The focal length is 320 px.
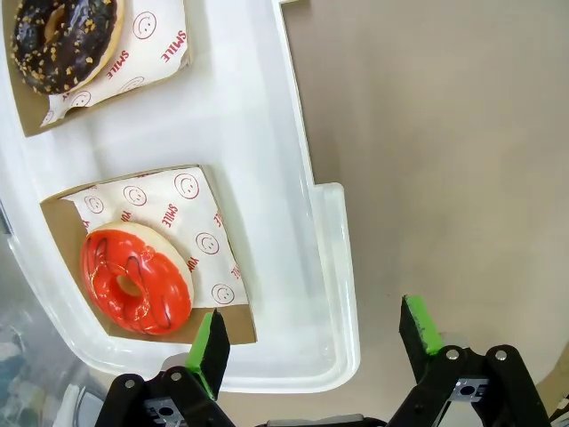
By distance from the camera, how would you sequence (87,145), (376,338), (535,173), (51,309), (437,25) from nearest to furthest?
1. (437,25)
2. (535,173)
3. (87,145)
4. (376,338)
5. (51,309)

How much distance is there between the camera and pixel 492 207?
185mm

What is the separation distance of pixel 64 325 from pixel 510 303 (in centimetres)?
43.1

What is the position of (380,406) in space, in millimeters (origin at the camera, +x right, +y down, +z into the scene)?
(101, 195, 284)

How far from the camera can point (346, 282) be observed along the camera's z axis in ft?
0.635

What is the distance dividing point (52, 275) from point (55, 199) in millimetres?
109

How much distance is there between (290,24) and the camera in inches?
6.10

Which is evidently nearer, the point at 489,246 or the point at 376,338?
the point at 489,246

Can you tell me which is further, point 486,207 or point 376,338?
point 376,338

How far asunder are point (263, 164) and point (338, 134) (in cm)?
4.6

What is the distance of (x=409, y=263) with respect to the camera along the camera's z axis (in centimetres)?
20.9

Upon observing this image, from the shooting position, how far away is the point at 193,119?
0.179 metres

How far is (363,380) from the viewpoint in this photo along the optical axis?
0.266 metres

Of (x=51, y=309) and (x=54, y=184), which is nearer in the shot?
(x=54, y=184)

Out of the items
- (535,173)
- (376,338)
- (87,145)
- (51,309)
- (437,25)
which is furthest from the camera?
(51,309)

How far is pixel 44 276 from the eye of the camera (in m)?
0.256

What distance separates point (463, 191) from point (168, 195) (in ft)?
0.623

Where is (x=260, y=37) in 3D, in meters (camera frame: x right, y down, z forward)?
(-0.012, -0.096, 0.153)

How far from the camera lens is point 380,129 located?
0.574 ft

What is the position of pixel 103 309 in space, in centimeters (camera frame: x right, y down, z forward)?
(-13.9, 7.1, 21.5)

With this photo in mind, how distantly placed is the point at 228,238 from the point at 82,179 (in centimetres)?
12.4

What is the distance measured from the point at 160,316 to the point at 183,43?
0.582ft

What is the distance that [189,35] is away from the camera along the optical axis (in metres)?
0.156
